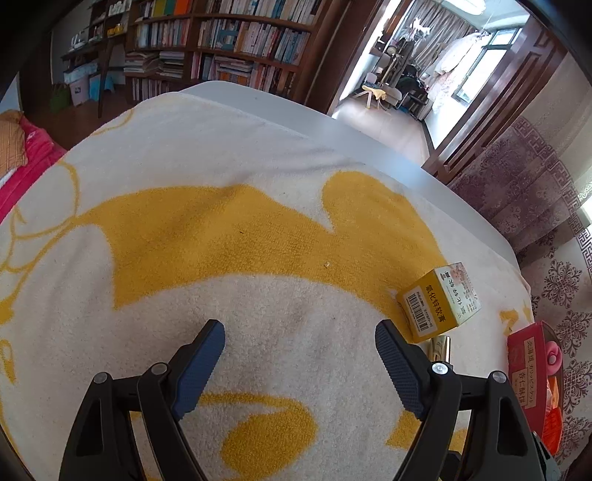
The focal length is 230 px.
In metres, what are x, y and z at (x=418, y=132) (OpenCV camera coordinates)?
(1.878, -2.022, 2.826)

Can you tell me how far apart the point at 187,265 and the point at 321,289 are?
90mm

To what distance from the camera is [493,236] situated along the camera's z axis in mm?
344

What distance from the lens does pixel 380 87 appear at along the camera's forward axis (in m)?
2.530

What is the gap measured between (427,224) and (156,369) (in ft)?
0.960

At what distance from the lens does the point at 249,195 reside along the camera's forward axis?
0.571 ft

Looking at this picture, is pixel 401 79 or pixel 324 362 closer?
pixel 324 362

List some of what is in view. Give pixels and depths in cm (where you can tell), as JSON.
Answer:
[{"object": "dark brown lipstick tube", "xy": [440, 348], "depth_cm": 14.4}, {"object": "red rectangular tin container", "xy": [525, 370]}, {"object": "pink looped toy", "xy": [553, 357]}]

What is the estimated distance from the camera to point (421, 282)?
0.146m

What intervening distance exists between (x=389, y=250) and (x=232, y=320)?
14.8 cm

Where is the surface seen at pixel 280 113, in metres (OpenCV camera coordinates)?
(-0.029, -0.221, 0.291)

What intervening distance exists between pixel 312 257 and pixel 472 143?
46.52 inches

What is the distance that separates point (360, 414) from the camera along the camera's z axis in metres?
0.115

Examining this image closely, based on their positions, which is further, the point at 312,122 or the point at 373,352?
the point at 312,122

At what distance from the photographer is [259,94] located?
32.1cm

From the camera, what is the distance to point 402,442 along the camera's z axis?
0.356 ft

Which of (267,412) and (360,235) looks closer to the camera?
(267,412)

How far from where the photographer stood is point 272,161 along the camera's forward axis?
8.25 inches
